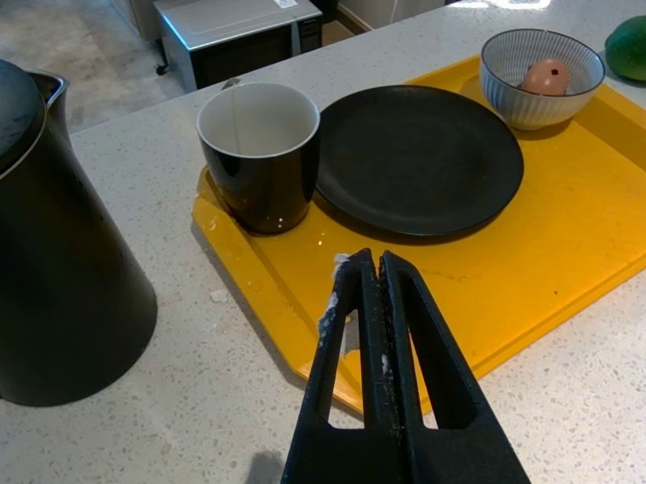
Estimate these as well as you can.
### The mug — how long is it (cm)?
about 11.8cm

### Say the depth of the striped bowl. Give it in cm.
about 52.6cm

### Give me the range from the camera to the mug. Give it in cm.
about 42.0cm

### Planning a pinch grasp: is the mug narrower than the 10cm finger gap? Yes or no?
yes

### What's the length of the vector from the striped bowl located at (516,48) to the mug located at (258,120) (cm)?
about 29.1cm

